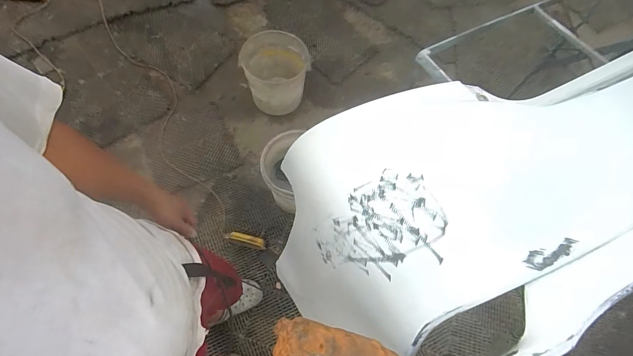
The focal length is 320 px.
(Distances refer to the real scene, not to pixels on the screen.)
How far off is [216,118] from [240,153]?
0.241m

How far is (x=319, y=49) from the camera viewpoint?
1.861 metres

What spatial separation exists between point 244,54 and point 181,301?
1420 mm

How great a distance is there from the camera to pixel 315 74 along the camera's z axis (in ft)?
5.980

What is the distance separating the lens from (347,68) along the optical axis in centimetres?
176.3

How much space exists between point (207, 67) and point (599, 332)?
229.3 cm

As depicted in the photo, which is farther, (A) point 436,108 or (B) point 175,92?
(B) point 175,92

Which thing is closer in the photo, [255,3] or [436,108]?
[436,108]

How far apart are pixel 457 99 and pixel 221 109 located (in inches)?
54.19

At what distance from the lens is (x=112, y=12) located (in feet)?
5.788

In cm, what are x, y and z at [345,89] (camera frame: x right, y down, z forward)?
(16.5, -50.5, 179.9)

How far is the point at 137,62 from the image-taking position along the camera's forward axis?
1721 mm

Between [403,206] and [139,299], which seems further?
[403,206]

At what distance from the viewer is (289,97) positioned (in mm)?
1599

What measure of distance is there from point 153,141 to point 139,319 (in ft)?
4.750

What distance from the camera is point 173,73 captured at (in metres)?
1.713

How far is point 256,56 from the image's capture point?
5.335ft

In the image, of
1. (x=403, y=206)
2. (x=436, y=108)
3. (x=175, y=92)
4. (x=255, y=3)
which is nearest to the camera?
(x=403, y=206)

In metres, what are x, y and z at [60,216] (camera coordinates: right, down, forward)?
(-0.192, 0.029, 0.237)

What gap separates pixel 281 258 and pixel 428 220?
556 millimetres

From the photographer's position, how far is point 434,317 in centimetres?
47.8

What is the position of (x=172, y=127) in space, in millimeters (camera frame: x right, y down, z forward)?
(-745, -262, 1635)

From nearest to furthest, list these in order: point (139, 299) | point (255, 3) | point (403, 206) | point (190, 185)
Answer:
point (139, 299), point (403, 206), point (190, 185), point (255, 3)
